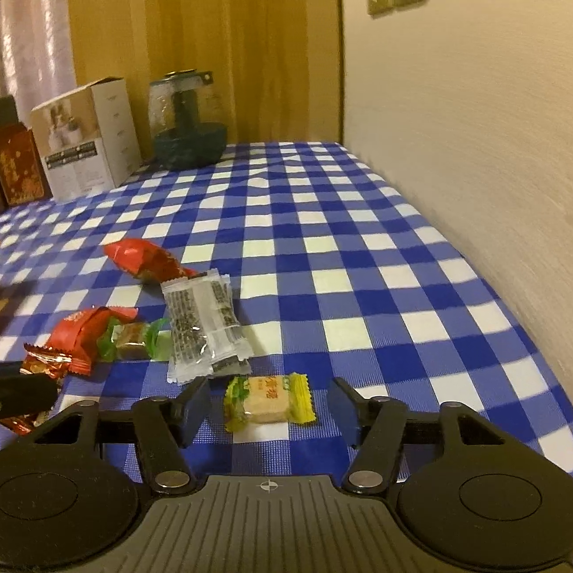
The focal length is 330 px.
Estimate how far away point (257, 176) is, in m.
0.43
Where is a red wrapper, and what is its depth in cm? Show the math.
Pixel: (150, 263)
Edge pixels: (140, 280), (157, 246)
Size in pixels = √((157 - 140)² + (280 - 246)²) = 38 px
True size ≈ 2.8 cm
Distance from the camera = focal length · true size / size in pixels = 330 · 2.8 / 38 = 24.3 cm
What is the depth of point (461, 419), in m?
0.07
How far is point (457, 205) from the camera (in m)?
0.27
